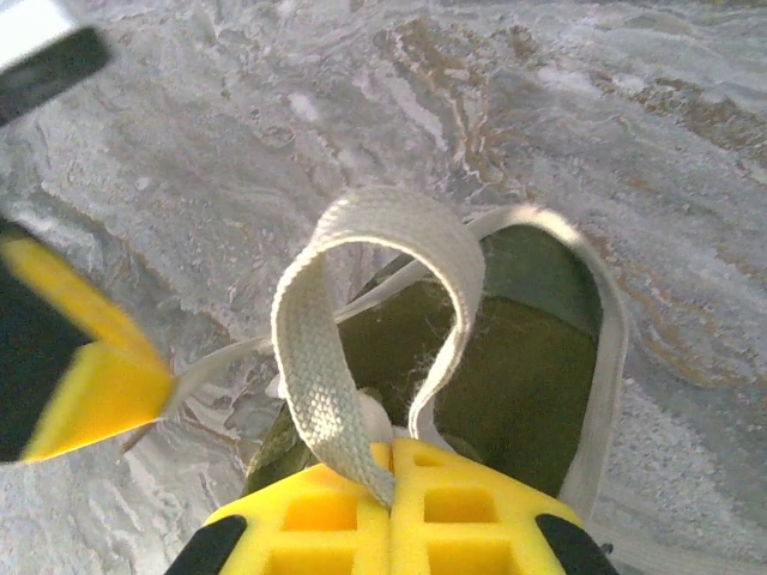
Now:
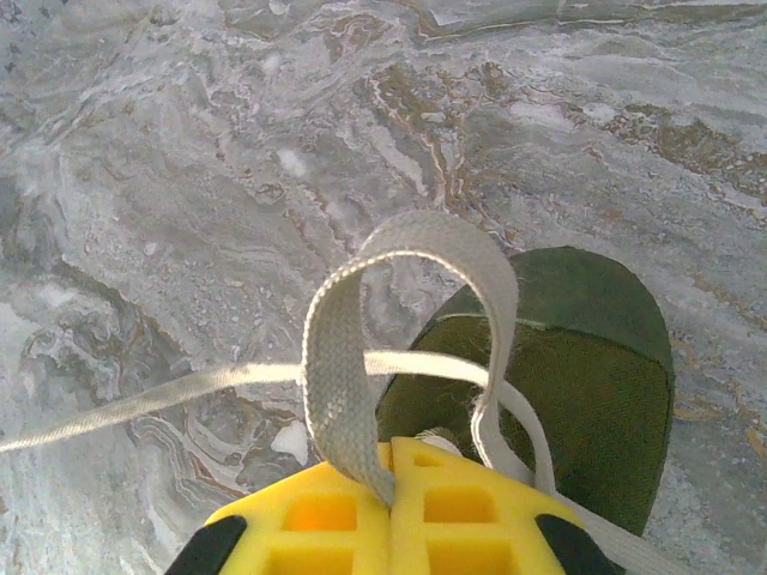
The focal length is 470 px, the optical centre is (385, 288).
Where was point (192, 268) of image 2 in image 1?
[188, 206]
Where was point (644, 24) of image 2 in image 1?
[678, 2]
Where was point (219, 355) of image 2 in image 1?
[213, 295]
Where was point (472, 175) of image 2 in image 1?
[495, 134]
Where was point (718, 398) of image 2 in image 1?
[736, 366]
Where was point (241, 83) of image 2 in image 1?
[253, 23]
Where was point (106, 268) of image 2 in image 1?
[91, 200]
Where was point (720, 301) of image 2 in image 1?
[743, 273]
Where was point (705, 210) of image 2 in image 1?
[731, 185]
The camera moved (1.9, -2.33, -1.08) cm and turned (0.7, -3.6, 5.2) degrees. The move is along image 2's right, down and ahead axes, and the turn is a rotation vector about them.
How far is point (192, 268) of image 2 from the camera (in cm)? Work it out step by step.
Same point in image 1: (188, 206)
Lens distortion: small
With the camera's turn undone = (188, 206) rotated by (-0.7, 3.6, -5.2) degrees = (216, 230)
Parallax in y = 230 - 268 = -38 px
Pixels from centre = 230 - 288 = -58 px
Depth = (focal length × move down - pixels from centre × move ahead) / parallax = (470 × (-2.33) - (-58) × (-1.08)) / (-38) = (-1095.1 - 62.64) / (-38) = -1157.74 / (-38) = 30.5 cm
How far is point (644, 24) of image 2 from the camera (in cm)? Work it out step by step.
Same point in image 1: (678, 2)
Lens distortion: small
With the camera's turn undone = (678, 2) rotated by (-0.7, 3.6, -5.2) degrees = (690, -29)
Parallax in y = -29 - 24 = -53 px
Pixels from centre = -29 - 288 = -317 px
Depth = (focal length × move down - pixels from centre × move ahead) / parallax = (470 × (-2.33) - (-317) × (-1.08)) / (-53) = (-1095.1 - 342.36) / (-53) = -1437.46 / (-53) = 27.1 cm
